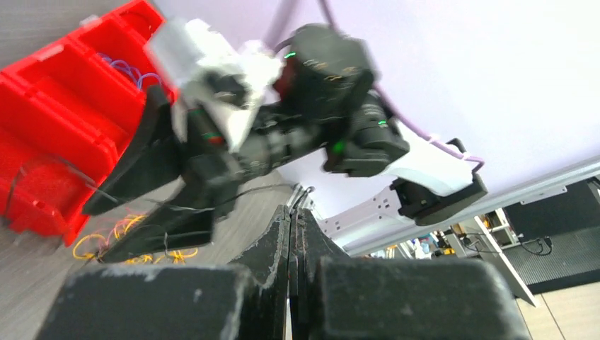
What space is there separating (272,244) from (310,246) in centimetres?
1.1

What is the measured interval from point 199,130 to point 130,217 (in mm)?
363

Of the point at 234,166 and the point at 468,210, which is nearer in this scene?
the point at 234,166

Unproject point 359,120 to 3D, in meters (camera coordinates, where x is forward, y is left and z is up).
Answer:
(0.272, -0.053, 0.045)

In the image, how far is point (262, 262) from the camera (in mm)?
77

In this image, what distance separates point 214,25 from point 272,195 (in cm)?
48.1

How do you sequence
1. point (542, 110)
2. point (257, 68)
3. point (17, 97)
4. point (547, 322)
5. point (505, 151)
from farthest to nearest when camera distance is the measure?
point (547, 322)
point (505, 151)
point (542, 110)
point (17, 97)
point (257, 68)

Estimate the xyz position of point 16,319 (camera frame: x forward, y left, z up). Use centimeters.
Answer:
(33.5, 31.2, -16.3)

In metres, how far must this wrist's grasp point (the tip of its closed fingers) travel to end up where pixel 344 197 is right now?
0.811

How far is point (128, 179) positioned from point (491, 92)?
78.0 centimetres

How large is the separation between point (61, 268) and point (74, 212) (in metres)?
0.072

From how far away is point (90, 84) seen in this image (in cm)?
48.4

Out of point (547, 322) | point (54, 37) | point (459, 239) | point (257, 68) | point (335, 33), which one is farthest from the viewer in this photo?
point (547, 322)

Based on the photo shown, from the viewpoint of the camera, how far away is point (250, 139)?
23.7cm

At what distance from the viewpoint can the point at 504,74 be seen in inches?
27.28

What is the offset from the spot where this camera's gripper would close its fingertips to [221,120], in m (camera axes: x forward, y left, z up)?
(0.046, 0.047, 0.051)

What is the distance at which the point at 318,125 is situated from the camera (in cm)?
26.5

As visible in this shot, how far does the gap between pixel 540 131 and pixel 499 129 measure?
0.087 m

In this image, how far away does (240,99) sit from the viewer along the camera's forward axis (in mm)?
182

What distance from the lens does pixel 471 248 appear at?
1.056 m

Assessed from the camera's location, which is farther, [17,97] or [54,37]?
[54,37]

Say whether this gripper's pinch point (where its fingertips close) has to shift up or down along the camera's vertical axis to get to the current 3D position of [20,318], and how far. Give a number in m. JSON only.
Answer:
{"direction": "down", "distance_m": 0.145}

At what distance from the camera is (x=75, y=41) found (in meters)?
0.452

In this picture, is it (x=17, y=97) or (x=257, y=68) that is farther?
(x=17, y=97)

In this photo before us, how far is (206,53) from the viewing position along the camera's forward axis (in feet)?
0.512

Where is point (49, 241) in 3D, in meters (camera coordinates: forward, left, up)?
(0.387, 0.321, -0.090)

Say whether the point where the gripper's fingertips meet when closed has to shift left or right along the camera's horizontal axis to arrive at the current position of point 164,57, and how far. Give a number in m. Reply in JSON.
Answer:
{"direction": "left", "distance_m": 0.072}
